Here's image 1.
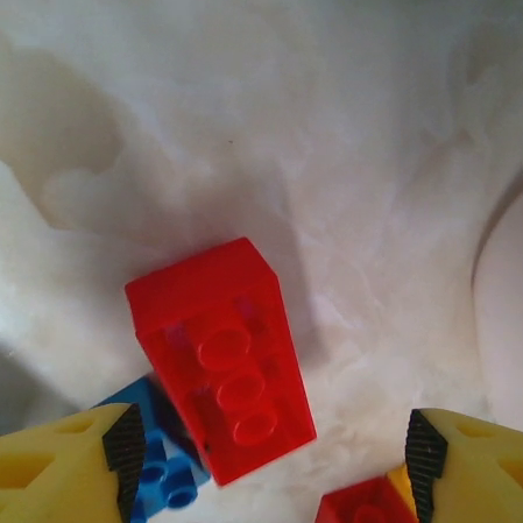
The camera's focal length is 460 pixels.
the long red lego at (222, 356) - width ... 3.1 centimetres
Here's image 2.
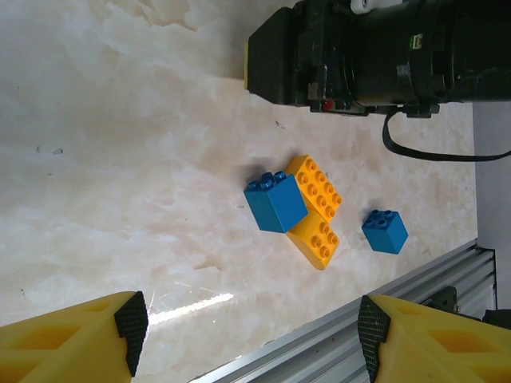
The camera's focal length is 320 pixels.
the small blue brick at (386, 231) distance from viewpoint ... 34.3 centimetres
